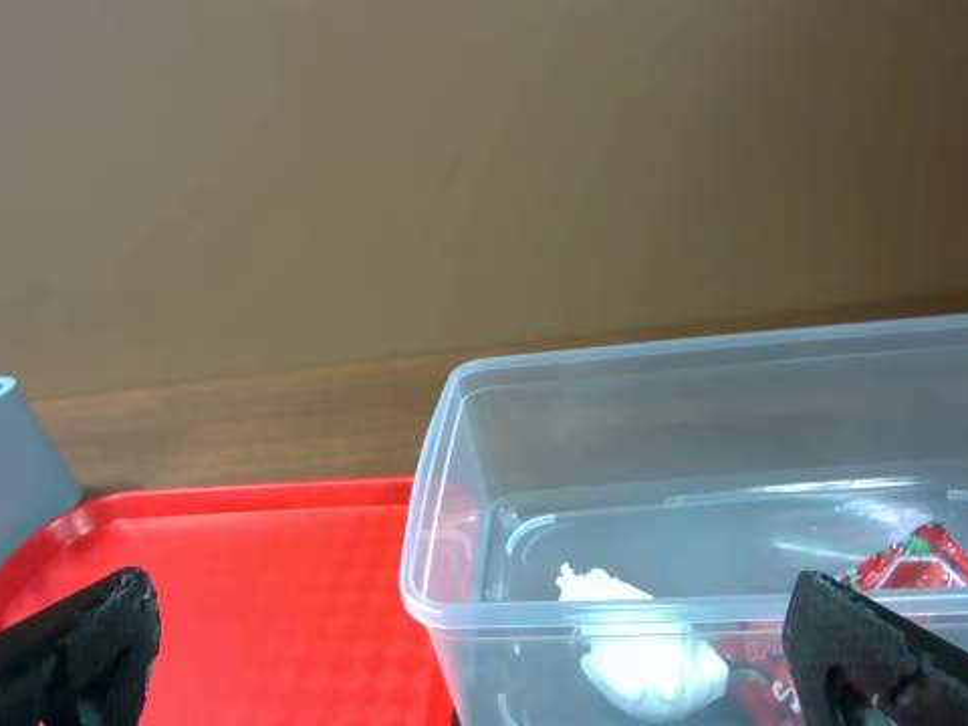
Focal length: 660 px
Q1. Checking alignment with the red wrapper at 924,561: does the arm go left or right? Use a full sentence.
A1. The side of the gripper that the red wrapper at 924,561 is on is the right.

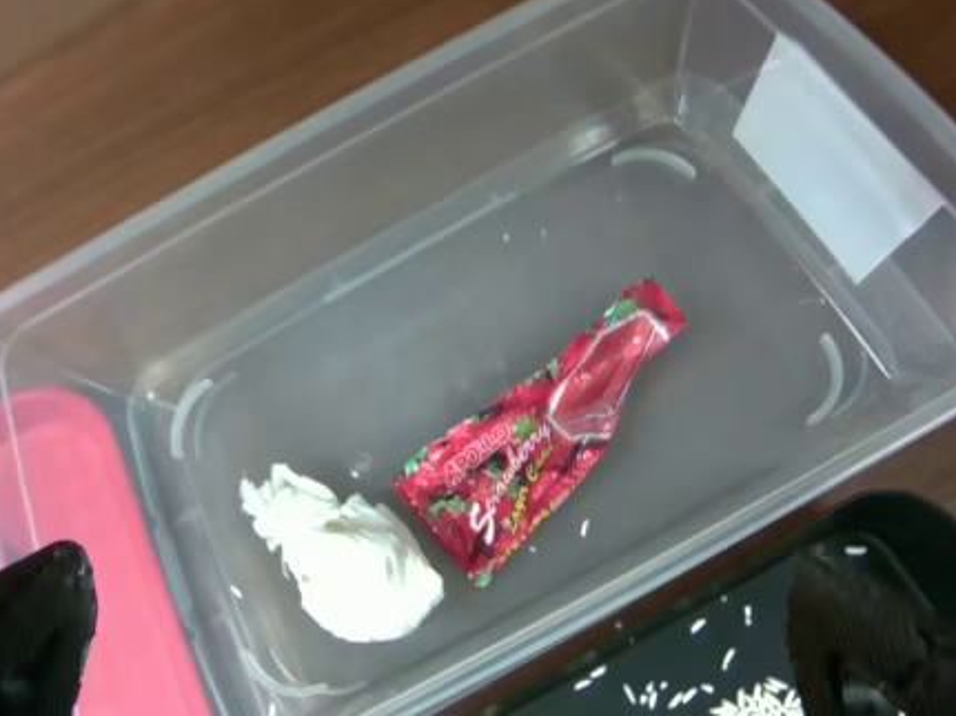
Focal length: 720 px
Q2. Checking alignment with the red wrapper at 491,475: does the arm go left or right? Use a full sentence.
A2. The side of the gripper that the red wrapper at 491,475 is on is the right.

